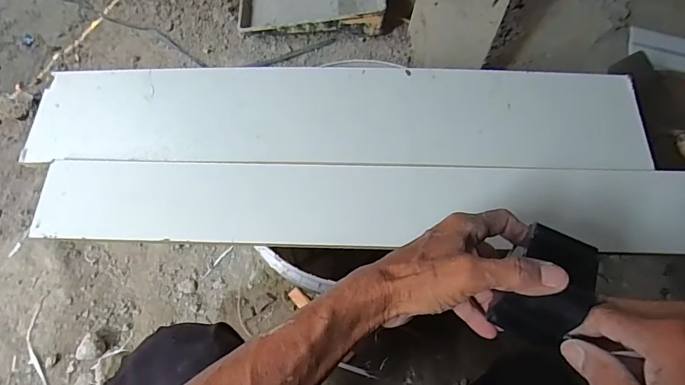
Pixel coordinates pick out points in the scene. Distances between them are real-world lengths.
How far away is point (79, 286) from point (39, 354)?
0.13m

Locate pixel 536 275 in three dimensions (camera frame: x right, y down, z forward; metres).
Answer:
(0.124, 0.053, 0.271)

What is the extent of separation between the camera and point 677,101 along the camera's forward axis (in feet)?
2.43

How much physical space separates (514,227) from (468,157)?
0.18 metres

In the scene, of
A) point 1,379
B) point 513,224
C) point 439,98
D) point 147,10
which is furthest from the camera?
point 147,10

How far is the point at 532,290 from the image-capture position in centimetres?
27.1

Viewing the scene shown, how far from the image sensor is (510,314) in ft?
1.00

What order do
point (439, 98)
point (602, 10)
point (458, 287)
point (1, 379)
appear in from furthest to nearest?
1. point (602, 10)
2. point (1, 379)
3. point (439, 98)
4. point (458, 287)

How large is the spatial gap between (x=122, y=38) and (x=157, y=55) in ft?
0.38

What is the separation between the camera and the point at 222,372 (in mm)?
264

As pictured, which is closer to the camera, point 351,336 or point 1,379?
point 351,336

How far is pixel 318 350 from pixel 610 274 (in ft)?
2.48

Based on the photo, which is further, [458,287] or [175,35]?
[175,35]

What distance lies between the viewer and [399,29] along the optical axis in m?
1.04

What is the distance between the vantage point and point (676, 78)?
749 millimetres

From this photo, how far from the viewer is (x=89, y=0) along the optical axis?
1089 millimetres

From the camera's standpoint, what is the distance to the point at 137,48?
3.395ft

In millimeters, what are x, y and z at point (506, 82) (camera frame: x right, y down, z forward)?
(202, -136, 525)

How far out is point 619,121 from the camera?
50.6 cm

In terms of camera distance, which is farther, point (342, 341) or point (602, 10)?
point (602, 10)

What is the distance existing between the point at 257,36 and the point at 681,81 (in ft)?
2.87

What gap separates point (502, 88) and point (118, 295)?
753 mm

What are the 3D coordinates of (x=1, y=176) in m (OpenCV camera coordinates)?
(-0.706, -0.033, 0.879)
